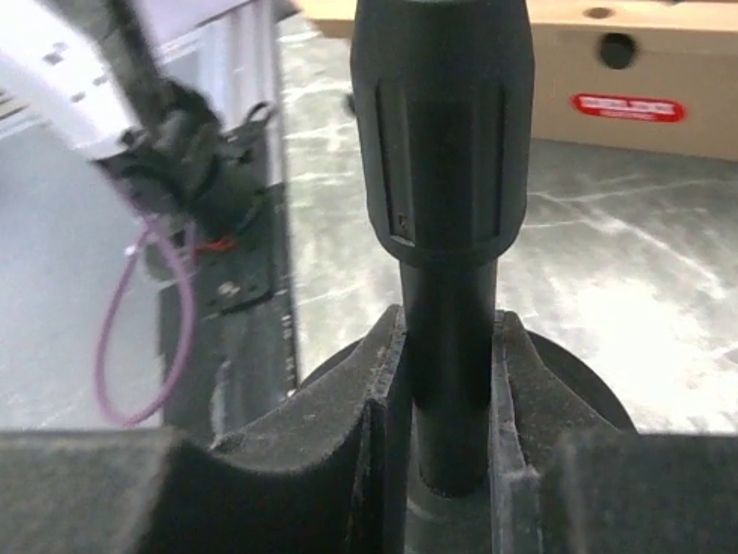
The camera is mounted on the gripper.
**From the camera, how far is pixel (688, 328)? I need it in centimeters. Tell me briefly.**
The depth is 40.4 cm.

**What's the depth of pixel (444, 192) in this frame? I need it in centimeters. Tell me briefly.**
It's about 8.8 cm away.

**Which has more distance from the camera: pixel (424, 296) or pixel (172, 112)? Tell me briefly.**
Pixel (172, 112), it's more distant.

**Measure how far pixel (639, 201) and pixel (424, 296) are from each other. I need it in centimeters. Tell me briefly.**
They're about 40.2 cm apart.

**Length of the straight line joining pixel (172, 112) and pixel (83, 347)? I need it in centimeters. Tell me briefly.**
Just about 25.5 cm.

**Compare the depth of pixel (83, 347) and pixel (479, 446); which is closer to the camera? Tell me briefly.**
Pixel (479, 446) is closer to the camera.

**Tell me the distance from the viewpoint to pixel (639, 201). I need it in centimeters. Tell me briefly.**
About 45.6 cm from the camera.

